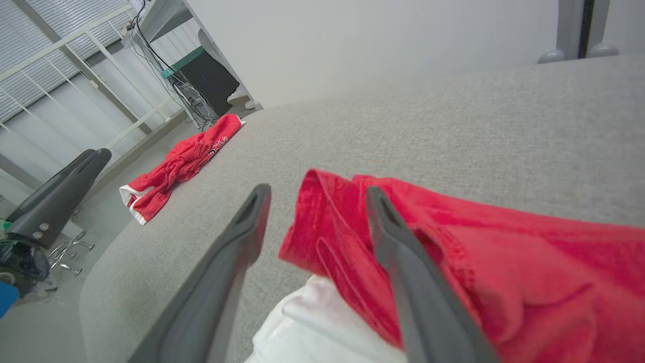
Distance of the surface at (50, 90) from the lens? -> Close to 83.6 inches.
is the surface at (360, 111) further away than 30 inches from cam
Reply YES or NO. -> NO
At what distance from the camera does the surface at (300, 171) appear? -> Estimated at 10.7 inches.
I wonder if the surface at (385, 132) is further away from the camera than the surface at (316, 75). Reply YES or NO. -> NO
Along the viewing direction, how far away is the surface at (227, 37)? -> That's 33.9 inches.
